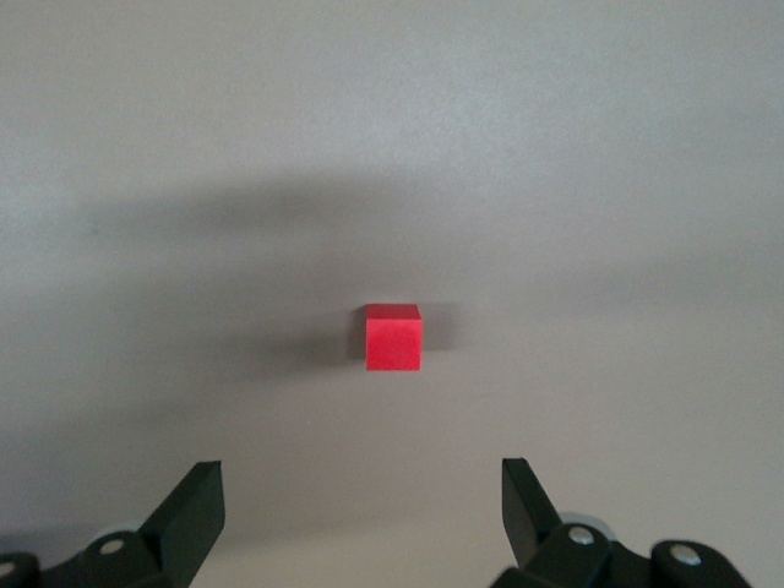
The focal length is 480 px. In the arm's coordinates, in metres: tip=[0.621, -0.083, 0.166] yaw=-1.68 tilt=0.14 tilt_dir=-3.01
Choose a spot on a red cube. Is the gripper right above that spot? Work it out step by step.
Red cube: at (393, 325)
Going straight down, the gripper lands at: (367, 336)
Offset right in the image ~ 0.016 m
Offset up in the image ~ 0.006 m
Image right, in the arm's axes = (cos(yaw), sin(yaw)) = (cos(-1.68), sin(-1.68)) = (-0.109, -0.994)
Image up, in the arm's axes = (-sin(yaw), cos(yaw)) = (0.994, -0.109)
Move = offset right * image right + offset up * image up = 0.016 * (-0.109, -0.994) + 0.006 * (0.994, -0.109) = (0.004, -0.017) m
New position = tip + move = (0.621, -0.083) + (0.004, -0.017) = (0.625, -0.100) m
Distance to move = sqrt(0.004**2 + (-0.017)**2) = 0.017 m
Lined up (within 0.02 m)? 0.017 < 0.02, so yes
